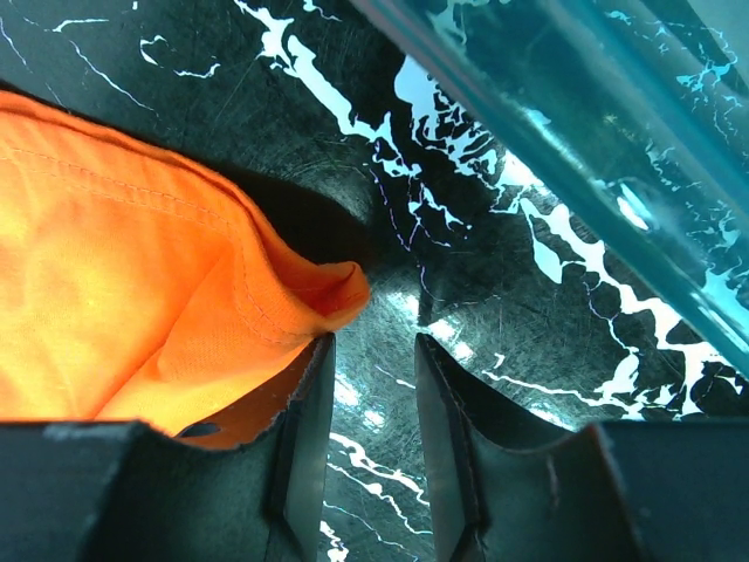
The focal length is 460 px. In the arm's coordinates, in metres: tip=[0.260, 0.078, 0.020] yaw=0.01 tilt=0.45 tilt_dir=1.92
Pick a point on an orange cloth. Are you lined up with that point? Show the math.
Orange cloth: at (155, 297)
Going straight down, the gripper lands at: (379, 325)
Gap right in the image ≈ -0.080 m
Gap up in the image ≈ 0.008 m
Image right, in the arm's axes = (cos(yaw), sin(yaw)) = (cos(0.01), sin(0.01)) = (1.000, 0.010)
Image up, in the arm's axes = (-sin(yaw), cos(yaw)) = (-0.010, 1.000)
Move = gap right · image right + gap up · image up = -0.080 · (1.000, 0.010) + 0.008 · (-0.010, 1.000) = (-0.080, 0.007) m
New position = tip + move = (0.260, 0.078) + (-0.080, 0.007) = (0.180, 0.085) m
Distance to move = √((-0.080)² + 0.007²) = 0.080 m
Lined up (within 0.02 m)? 0.080 ≥ 0.02, so no
